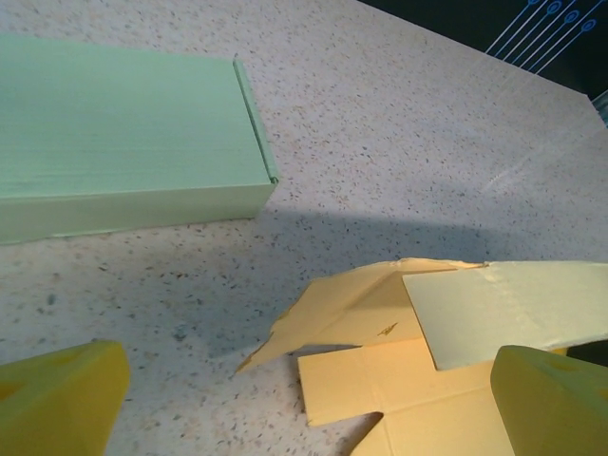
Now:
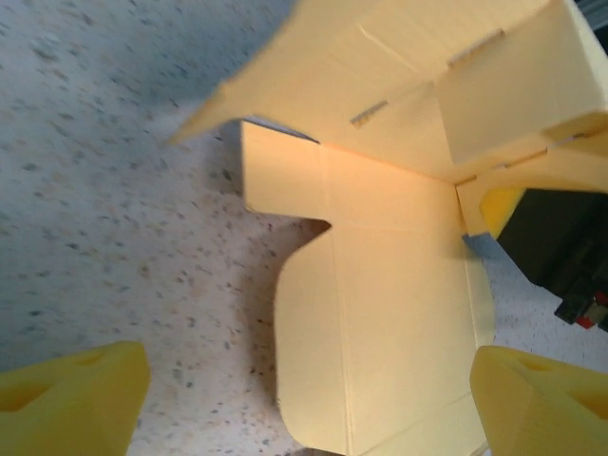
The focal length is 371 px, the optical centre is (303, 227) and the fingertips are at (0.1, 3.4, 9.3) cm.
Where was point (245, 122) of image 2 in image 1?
[299, 356]
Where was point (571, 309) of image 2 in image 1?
out of view
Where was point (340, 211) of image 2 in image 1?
[388, 399]
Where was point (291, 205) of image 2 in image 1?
[346, 410]
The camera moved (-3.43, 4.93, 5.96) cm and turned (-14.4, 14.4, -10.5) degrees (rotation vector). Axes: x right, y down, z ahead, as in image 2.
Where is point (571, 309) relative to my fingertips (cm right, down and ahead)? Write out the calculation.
In image 1: out of view, so can't triangulate
Depth by eye ~ 18.2 cm
Right of the camera ~ 13.3 cm
Down from the camera ~ 4.1 cm
From the fingertips = (right, down, depth) - fingertips = (13.3, 4.1, 18.2) - (0.1, 3.4, 9.3) = (13.2, 0.7, 8.9) cm
Is that point where the fingertips would close? no
